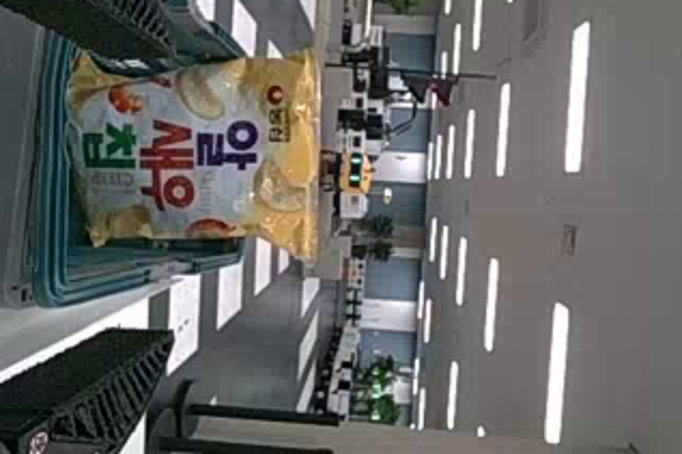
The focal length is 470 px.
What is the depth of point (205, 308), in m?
2.908
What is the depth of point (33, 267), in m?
0.189
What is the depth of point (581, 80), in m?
3.951
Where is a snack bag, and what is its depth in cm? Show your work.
Position in the image: (194, 138)
Edge pixels: (193, 67), (193, 237)
Span in pixels = 237 - 67 = 170 px
Real span ≈ 15.1 cm
Depth = focal length · real span / span in pixels = 470 · 15.1 / 170 = 41.7 cm
